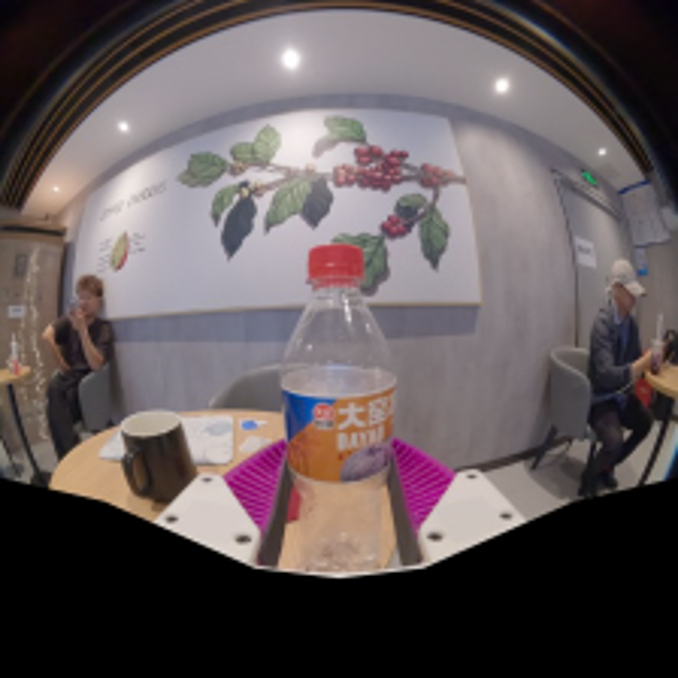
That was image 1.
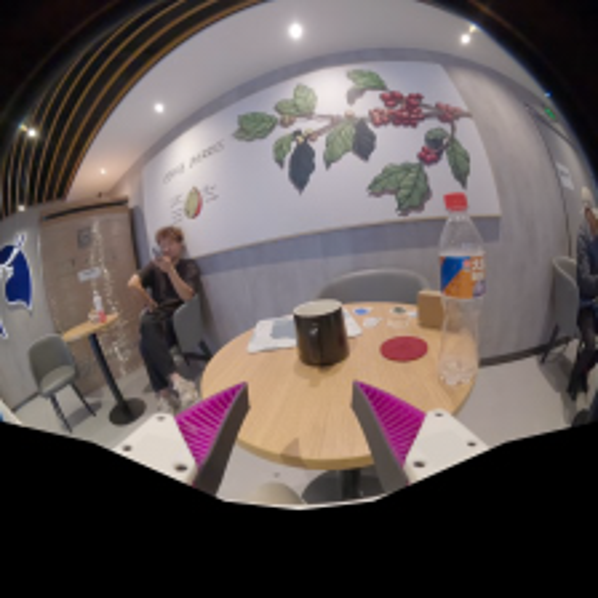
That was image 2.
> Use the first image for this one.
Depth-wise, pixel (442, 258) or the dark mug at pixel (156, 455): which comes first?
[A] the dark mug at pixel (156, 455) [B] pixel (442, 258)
A
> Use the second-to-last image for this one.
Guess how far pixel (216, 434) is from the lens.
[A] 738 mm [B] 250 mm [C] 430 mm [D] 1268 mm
C
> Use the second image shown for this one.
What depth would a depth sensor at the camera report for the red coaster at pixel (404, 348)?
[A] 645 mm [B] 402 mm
B
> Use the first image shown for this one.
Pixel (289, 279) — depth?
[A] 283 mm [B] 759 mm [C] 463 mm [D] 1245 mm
D
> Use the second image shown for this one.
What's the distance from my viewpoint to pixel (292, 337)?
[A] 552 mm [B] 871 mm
A
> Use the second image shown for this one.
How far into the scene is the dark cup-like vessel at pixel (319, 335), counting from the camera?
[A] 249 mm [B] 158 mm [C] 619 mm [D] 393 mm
D
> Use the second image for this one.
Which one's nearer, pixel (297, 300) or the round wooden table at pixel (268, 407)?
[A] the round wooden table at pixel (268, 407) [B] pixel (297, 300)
A
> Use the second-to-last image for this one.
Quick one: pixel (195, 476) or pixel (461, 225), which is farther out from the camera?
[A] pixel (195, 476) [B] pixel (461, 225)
B
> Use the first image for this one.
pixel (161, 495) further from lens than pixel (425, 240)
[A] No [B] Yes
A
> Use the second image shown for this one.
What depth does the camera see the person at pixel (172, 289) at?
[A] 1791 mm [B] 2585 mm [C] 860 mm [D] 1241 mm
A
